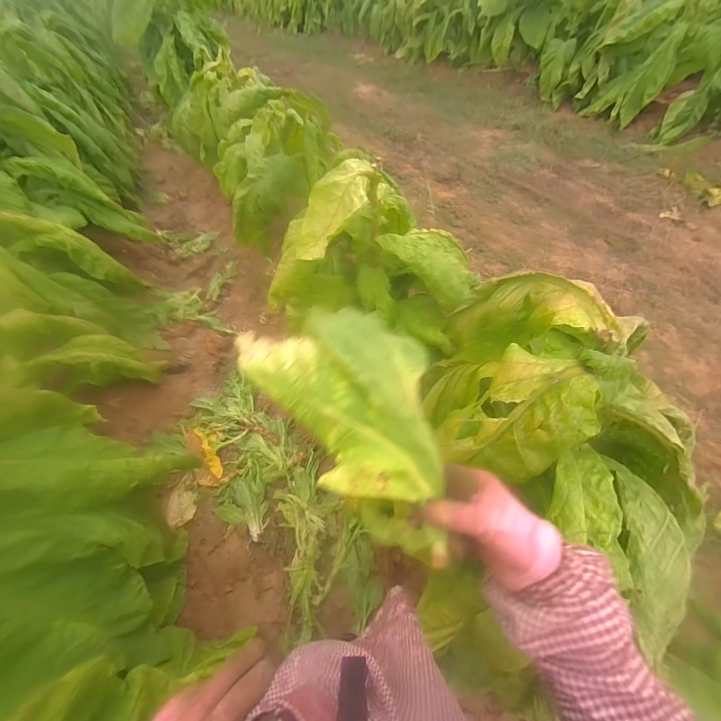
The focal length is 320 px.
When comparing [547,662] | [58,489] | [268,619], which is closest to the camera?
[547,662]

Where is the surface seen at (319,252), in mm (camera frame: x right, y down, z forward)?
(-109, -286, 847)

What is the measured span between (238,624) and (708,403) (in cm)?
211.6

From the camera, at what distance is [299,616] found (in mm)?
1039

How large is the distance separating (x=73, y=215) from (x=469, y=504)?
8.089 feet

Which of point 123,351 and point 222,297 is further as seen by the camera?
point 222,297

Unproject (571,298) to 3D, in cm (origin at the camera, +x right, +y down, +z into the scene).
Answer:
(32.9, -9.6, 50.0)

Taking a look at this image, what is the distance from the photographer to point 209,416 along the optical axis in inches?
60.08

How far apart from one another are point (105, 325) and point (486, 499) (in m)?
1.801

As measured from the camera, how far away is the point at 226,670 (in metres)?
0.225

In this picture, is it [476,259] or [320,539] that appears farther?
[476,259]

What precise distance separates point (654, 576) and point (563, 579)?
397mm

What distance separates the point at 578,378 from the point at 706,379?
1.640 metres

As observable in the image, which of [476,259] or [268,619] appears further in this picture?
[476,259]

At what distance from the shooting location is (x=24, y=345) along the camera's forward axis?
41.96 inches

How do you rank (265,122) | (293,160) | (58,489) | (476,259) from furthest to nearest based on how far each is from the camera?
(476,259) → (265,122) → (293,160) → (58,489)

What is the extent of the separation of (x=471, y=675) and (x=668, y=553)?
0.722m

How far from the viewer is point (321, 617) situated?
1.043 m

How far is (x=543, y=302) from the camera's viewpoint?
1.710 feet

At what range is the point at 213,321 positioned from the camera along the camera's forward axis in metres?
1.896

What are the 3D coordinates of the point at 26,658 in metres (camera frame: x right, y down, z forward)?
(-0.580, 0.517, 0.558)

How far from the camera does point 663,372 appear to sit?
60.20 inches

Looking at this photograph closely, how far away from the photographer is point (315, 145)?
1.182 meters
